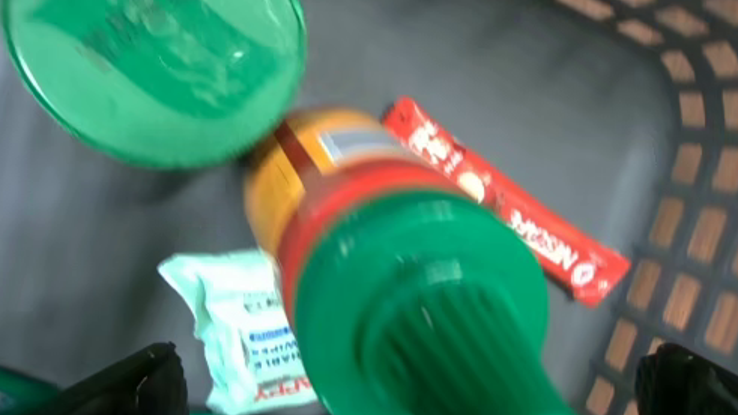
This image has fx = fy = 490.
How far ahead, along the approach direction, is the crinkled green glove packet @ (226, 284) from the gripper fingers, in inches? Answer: About 3.3 in along the axis.
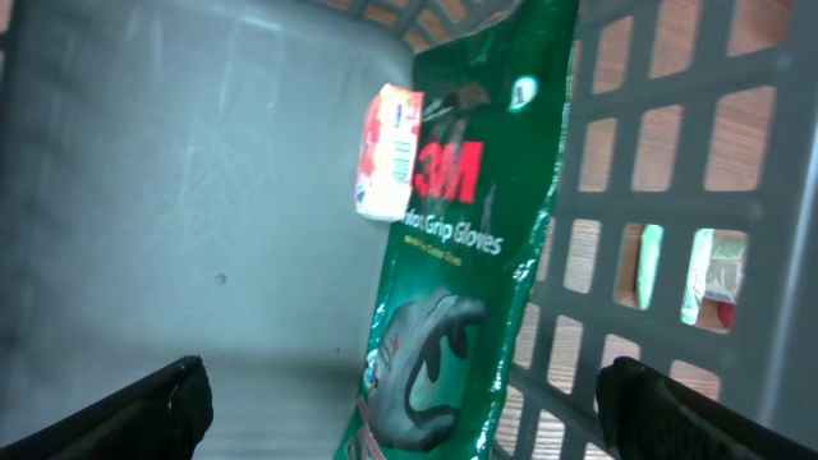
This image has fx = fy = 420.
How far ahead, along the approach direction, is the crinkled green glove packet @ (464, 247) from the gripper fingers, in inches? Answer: About 3.8 in along the axis.
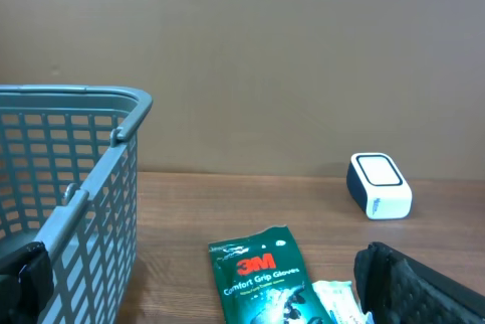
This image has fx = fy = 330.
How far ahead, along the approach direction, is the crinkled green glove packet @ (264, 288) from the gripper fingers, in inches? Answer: About 9.6 in along the axis.
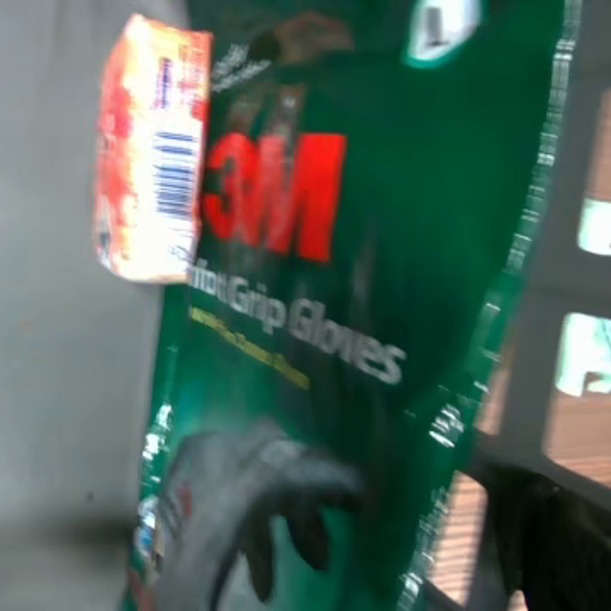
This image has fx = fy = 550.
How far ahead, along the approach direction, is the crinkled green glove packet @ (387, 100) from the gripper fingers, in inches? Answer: About 1.8 in along the axis.
